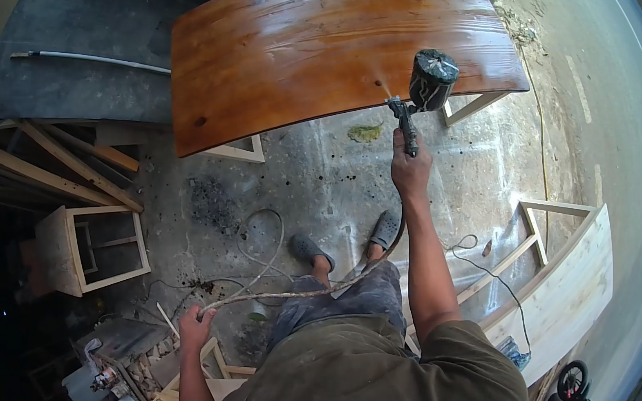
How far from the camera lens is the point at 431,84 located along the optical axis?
34.6cm

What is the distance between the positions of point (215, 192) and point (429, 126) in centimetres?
131.4

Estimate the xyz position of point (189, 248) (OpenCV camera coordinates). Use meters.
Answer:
(-0.851, 0.311, 1.460)

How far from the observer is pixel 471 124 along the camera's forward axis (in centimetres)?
124.0

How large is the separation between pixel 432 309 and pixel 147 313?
7.830ft

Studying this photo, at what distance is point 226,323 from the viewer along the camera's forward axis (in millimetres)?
1488

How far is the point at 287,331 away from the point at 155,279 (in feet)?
5.217

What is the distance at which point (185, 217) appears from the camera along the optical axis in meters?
1.460

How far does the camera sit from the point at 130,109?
100.8 centimetres

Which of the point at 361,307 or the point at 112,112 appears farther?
the point at 112,112

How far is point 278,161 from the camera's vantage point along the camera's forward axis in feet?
4.564

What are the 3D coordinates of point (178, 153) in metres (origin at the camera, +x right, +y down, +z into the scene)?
(-0.442, -0.149, 0.684)

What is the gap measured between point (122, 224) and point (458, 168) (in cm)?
253.1

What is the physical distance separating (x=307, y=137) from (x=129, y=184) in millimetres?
1446

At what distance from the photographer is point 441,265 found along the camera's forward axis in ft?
1.378

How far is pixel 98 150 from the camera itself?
112.7cm

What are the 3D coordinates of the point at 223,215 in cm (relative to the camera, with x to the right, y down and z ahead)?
(-58.8, 8.8, 143.7)

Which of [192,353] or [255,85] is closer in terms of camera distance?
[192,353]

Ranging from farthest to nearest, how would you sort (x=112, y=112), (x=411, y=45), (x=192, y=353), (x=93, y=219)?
1. (x=93, y=219)
2. (x=112, y=112)
3. (x=411, y=45)
4. (x=192, y=353)

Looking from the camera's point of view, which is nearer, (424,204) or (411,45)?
(424,204)

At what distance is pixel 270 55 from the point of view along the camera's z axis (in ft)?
2.088

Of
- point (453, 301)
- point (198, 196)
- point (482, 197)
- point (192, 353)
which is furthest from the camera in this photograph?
point (198, 196)

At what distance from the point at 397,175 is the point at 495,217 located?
4.118ft
